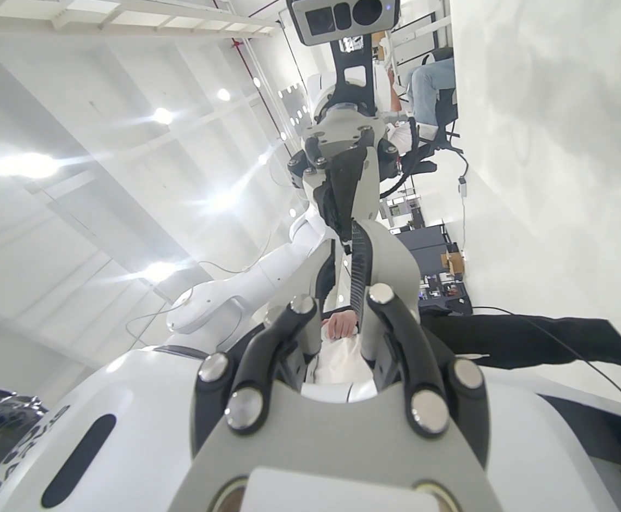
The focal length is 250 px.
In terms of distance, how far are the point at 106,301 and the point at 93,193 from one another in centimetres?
173.7

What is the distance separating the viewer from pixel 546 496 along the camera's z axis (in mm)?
175

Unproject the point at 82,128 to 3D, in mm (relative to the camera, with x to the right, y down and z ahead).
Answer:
(-3258, -1892, 3817)

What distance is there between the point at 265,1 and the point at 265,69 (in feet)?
4.113

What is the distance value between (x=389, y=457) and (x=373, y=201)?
0.480 ft

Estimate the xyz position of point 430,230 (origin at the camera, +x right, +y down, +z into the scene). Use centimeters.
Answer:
(227.2, -48.4, 425.5)

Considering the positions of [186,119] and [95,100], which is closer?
[95,100]

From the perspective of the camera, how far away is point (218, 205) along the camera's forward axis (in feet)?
17.642

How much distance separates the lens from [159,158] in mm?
4532

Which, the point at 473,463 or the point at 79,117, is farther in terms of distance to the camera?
the point at 79,117

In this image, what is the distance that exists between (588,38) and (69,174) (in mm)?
5525

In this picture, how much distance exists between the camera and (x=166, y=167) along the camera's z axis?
181.46 inches

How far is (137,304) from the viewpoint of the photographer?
15.767ft

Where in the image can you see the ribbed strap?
[357, 274]

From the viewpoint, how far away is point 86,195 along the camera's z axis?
4.117 metres

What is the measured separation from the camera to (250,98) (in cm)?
593.5

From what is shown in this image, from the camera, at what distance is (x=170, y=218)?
4654mm

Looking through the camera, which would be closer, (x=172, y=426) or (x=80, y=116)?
(x=172, y=426)
